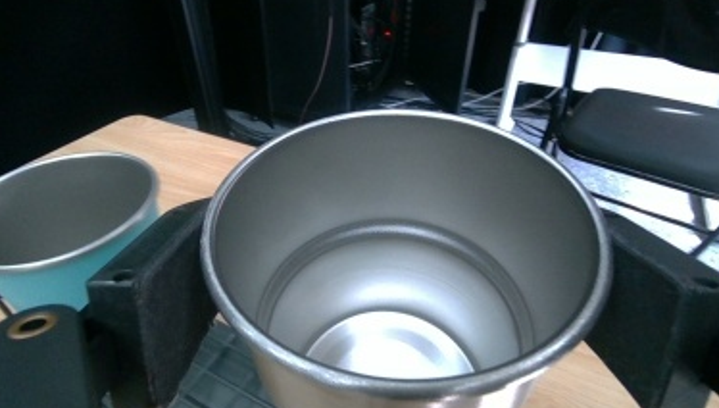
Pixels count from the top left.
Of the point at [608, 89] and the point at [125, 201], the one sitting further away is the point at [608, 89].
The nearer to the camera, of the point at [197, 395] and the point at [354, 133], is the point at [354, 133].
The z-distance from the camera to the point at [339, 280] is 13.2 centimetres.
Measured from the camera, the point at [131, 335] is 6.3 centimetres away.
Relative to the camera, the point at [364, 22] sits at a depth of 182.0 centimetres.
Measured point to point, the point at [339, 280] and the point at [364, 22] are 187.5 centimetres apart.
